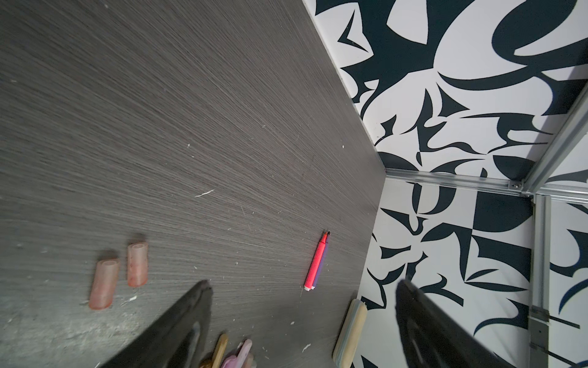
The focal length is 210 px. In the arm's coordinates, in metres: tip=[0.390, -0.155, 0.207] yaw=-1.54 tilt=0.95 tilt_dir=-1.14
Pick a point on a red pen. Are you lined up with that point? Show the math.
Red pen: pixel (319, 252)
Going straight down, the gripper lands at: (149, 211)
Gap right in the image ~ 0.307 m
Gap up in the image ~ -0.164 m
Image right, in the arm's axes = (cos(yaw), sin(yaw)) = (cos(-1.54), sin(-1.54)) = (0.031, -1.000)
Image up, in the arm's axes = (-sin(yaw), cos(yaw)) = (1.000, 0.031)
Move = gap right * image right + gap up * image up = 0.307 * (0.031, -1.000) + (-0.164) * (1.000, 0.031) = (-0.154, -0.312) m
New position = tip + move = (0.390, -0.155) + (-0.154, -0.312) = (0.236, -0.467) m
Distance to move = sqrt((-0.154)**2 + (-0.312)**2) = 0.348 m
Lined up (within 0.02 m)? 0.348 >= 0.02, so no
